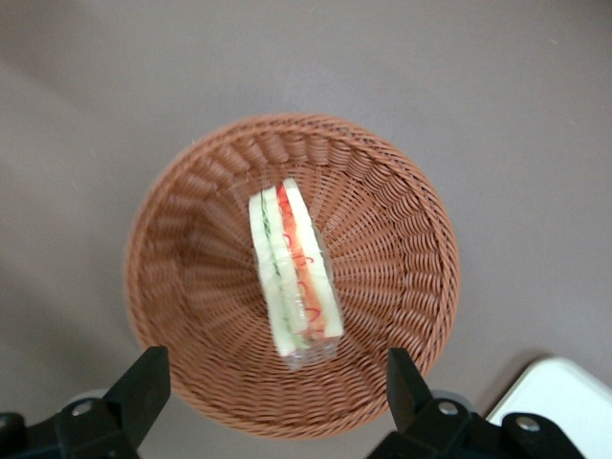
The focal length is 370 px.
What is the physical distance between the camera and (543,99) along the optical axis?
361 millimetres

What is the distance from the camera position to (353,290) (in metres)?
0.362

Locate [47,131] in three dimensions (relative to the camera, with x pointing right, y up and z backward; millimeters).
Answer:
(-252, 99, -355)

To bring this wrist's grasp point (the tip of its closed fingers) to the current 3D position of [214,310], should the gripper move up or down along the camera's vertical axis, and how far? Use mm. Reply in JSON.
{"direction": "down", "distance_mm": 23}

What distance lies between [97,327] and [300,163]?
269 mm

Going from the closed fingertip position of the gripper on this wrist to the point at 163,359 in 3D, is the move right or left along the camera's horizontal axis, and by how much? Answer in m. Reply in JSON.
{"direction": "left", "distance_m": 0.044}

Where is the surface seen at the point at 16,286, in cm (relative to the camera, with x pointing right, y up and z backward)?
(-29.6, -5.3, -37.3)

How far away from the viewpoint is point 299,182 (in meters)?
0.352

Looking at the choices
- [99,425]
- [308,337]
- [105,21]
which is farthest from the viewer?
[105,21]

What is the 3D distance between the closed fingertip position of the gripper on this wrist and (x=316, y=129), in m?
0.197

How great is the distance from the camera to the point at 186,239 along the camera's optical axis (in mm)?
356

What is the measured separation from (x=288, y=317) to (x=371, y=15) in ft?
0.949

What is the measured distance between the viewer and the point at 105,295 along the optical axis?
0.377 m

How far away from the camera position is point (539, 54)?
356 millimetres

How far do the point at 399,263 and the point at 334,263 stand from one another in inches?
2.57

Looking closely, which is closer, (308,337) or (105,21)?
(308,337)

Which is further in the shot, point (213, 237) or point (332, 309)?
point (213, 237)

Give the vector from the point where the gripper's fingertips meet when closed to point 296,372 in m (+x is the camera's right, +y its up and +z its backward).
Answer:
(0.000, -0.088, -0.213)

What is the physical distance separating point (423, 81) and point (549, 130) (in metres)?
0.136

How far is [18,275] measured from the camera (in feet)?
1.220

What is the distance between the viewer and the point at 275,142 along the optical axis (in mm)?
323

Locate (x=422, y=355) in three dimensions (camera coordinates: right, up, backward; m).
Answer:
(0.102, -0.108, -0.331)

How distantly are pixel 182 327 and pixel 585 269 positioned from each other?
0.415m

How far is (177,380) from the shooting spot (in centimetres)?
33.4

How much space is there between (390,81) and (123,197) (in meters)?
0.284

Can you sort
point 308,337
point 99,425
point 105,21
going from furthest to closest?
1. point 105,21
2. point 308,337
3. point 99,425
